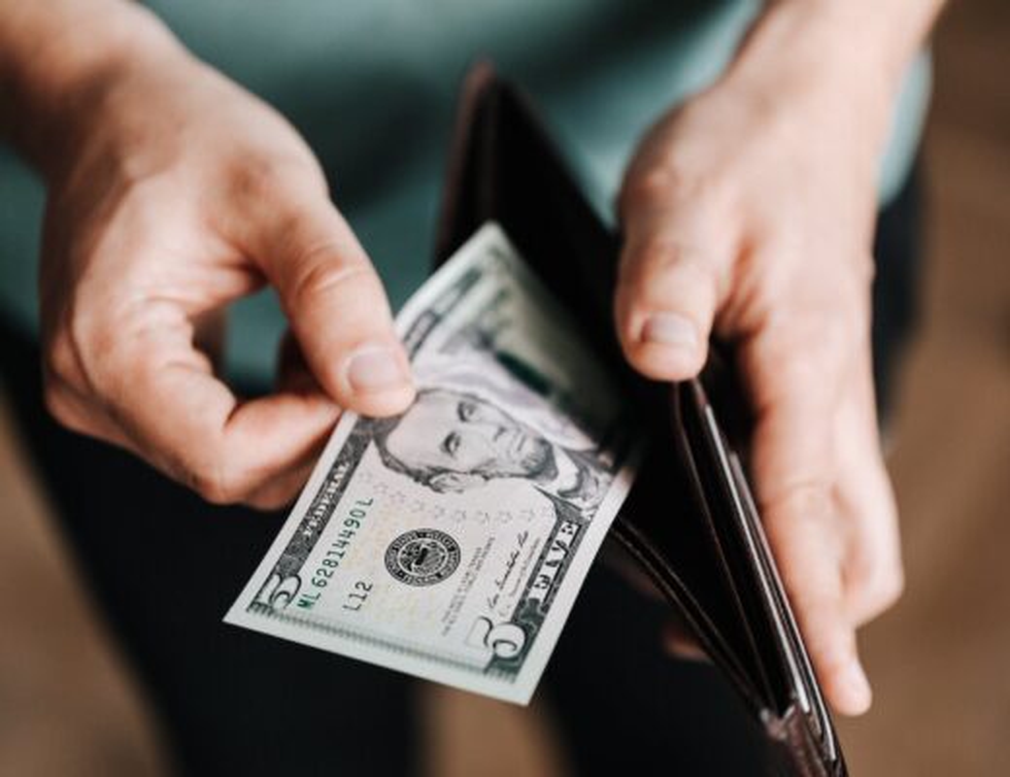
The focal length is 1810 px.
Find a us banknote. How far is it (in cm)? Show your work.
Location: (459, 492)
Edge pixels: (373, 663), (556, 302)
Span in the image = sqrt((556 - 373)**2 + (663 - 302)**2) = 405 px
Actual span ~ 9.0 cm
Depth = focal length * actual span / span in the image = 1810 * 9.0 / 405 = 40.2 cm
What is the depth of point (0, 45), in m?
0.459
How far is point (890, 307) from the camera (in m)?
0.539
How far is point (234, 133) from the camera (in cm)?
41.7
